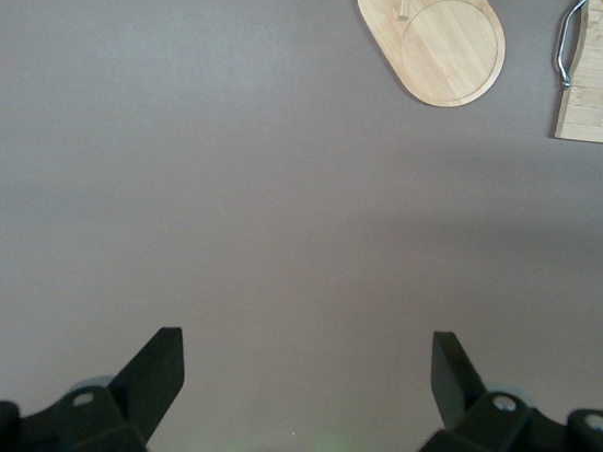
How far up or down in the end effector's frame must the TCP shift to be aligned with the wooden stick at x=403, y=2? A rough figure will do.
Up: 8 in.
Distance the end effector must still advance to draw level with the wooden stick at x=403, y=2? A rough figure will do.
Approximately 9 in.
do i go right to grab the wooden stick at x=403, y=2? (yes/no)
Yes.
